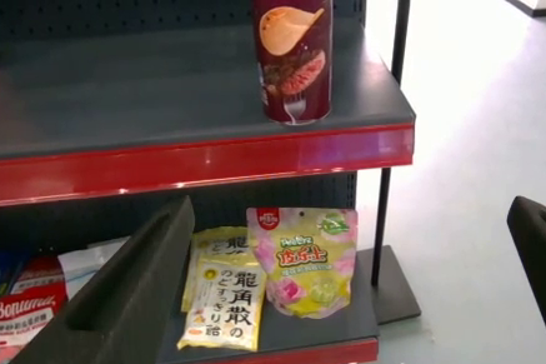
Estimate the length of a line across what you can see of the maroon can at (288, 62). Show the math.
Real span ≈ 6.1 cm
Edge pixels: (259, 62), (330, 62)
Span in the image = 330 - 259 = 71 px
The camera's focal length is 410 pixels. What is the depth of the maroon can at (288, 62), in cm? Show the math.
Depth = focal length × real span / span in the image = 410 × 6.1 / 71 = 35.2 cm
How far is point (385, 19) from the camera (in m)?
2.867
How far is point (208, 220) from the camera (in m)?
0.868
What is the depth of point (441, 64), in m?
2.596
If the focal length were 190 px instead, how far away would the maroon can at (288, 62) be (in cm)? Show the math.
Depth = focal length × real span / span in the image = 190 × 6.1 / 71 = 16.3 cm
